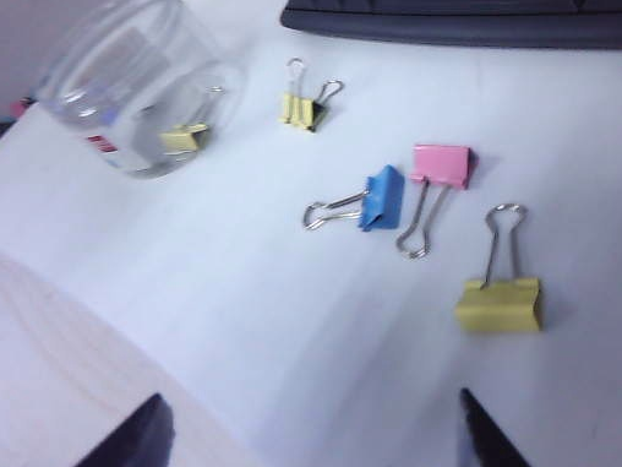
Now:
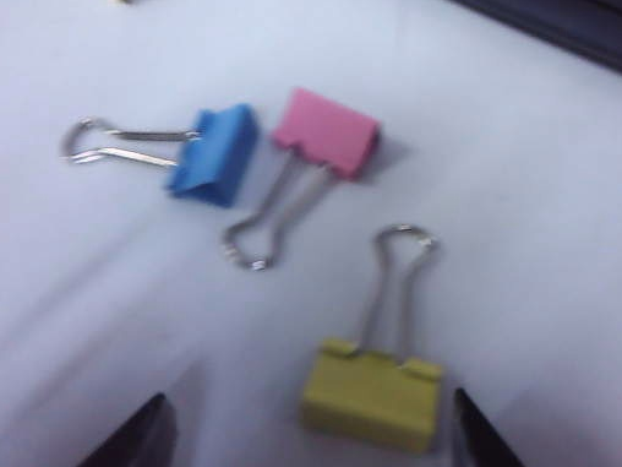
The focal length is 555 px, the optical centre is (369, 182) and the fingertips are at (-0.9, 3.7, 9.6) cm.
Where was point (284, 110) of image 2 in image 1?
[413, 161]
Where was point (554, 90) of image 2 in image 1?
[591, 82]
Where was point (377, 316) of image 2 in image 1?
[495, 261]
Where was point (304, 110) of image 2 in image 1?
[423, 157]
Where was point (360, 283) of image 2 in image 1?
[481, 246]
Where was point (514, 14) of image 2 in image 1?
[551, 41]
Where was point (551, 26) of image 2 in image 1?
[578, 39]
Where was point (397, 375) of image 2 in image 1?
[511, 289]
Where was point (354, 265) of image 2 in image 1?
[475, 237]
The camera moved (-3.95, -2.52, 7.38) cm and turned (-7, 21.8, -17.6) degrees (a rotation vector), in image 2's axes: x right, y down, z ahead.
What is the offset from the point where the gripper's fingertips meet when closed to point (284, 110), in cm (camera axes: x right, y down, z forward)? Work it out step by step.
In image 1: (413, 161)
Lens distortion: small
With the camera's turn undone = (413, 161) rotated by (7, -21.8, 17.6) degrees = (215, 72)
Disparity in x = 215 - 284 = -69 px
Pixels from centre = 215 - 369 = -154 px
Depth = (focal length * move right - pixels from centre * move ahead) / disparity = (555 * (-3.95) - (-154) * 7.38) / (-69) = (-2192.25 - (-1136.52)) / (-69) = -1055.73 / (-69) = 15.3 cm
Right of the camera = (x - centre x) * depth / focal length = (284 - 369) * 15.3 / 555 = -2.3 cm
Down from the camera = (y - centre y) * depth / focal length = (110 - 182) * 15.3 / 555 = -2.0 cm
Offset = (right, down, depth) - fingertips = (-2.3, -2.0, 15.3) - (-0.9, 3.7, 9.6) = (-1.4, -5.7, 5.7) cm
Would the fingertips close on that exact spot? no
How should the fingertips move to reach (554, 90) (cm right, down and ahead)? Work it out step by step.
In image 1: (591, 82)
Lens distortion: small
With the camera's turn undone = (591, 82) rotated by (7, -21.8, 17.6) degrees = (402, 59)
Disparity in x = 402 - 554 = -152 px
Pixels from centre = 402 - 369 = 33 px
Depth = (focal length * move right - pixels from centre * move ahead) / disparity = (555 * (-3.95) - 33 * 7.38) / (-152) = (-2192.25 - 243.54) / (-152) = -2435.79 / (-152) = 16.0 cm
Right of the camera = (x - centre x) * depth / focal length = (554 - 369) * 16.0 / 555 = 5.3 cm
Down from the camera = (y - centre y) * depth / focal length = (90 - 182) * 16.0 / 555 = -2.7 cm
Offset = (right, down, depth) - fingertips = (5.3, -2.7, 16.0) - (-0.9, 3.7, 9.6) = (6.2, -6.4, 6.4) cm
Would the fingertips close on that exact spot? no
